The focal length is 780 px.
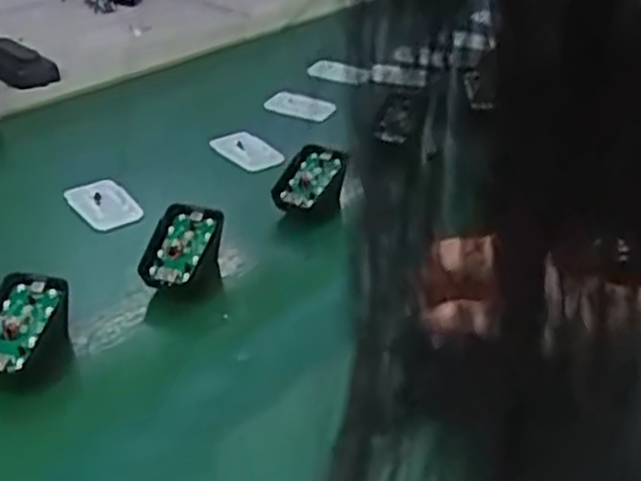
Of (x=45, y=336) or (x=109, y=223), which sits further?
(x=109, y=223)

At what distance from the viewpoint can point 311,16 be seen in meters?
1.09

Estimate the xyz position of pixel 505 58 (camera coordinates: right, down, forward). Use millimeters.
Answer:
(197, -193, 831)

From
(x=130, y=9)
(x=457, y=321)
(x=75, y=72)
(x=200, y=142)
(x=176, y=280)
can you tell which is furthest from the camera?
(x=130, y=9)

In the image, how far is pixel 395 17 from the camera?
1.22 metres

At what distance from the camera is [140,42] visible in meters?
0.95

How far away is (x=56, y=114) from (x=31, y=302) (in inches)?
14.63

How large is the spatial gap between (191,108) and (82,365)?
529mm

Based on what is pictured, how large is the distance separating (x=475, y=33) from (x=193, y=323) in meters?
0.75

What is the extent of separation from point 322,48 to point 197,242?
63.8 cm

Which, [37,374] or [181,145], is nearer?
[37,374]

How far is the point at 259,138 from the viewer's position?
746mm

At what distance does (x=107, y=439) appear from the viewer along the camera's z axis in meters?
0.48

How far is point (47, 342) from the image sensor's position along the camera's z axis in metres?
0.48

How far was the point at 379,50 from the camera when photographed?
1194mm

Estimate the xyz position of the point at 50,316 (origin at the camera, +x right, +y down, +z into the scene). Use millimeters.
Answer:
(-165, 46, 479)

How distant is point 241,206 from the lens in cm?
87.5

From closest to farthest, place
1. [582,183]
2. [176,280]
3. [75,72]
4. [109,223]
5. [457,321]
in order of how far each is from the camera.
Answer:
[457,321]
[176,280]
[109,223]
[582,183]
[75,72]

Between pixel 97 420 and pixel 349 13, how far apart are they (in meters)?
0.83

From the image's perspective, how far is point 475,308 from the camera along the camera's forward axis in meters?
0.47

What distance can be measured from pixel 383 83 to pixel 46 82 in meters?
0.36

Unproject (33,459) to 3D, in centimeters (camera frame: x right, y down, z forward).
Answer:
(-16.8, 12.8, 45.6)

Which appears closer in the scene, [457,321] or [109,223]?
[457,321]
